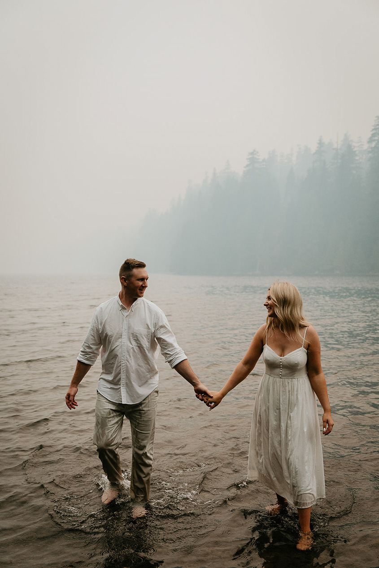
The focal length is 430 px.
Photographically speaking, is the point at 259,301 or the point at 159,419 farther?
the point at 259,301

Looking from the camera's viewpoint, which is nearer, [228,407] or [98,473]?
[98,473]

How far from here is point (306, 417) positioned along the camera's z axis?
3.80 metres

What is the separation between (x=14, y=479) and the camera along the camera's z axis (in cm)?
542

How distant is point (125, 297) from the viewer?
4305 mm

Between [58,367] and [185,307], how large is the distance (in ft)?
62.0

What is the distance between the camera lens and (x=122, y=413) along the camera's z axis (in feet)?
14.4

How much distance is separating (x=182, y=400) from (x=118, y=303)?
5.52 m

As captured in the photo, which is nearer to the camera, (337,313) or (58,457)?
(58,457)

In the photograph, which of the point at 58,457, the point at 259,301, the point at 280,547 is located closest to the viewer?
the point at 280,547

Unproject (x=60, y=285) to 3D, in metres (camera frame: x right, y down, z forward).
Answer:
(-22.48, 0.31, 74.88)

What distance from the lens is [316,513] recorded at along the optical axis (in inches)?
178

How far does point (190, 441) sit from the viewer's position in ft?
22.3

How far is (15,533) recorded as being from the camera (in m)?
4.27

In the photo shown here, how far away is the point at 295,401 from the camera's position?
3826 mm

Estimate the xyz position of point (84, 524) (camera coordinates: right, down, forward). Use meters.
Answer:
(-1.08, 2.46, 4.38)

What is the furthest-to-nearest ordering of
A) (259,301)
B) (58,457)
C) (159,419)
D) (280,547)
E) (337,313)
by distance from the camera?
(259,301)
(337,313)
(159,419)
(58,457)
(280,547)

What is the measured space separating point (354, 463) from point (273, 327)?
305cm

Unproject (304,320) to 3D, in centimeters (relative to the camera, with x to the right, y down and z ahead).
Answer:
(107, 34, 396)

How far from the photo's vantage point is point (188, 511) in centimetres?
468

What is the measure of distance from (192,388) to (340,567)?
21.9 feet

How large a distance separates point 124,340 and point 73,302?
35.1 m

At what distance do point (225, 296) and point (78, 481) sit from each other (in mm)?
35445
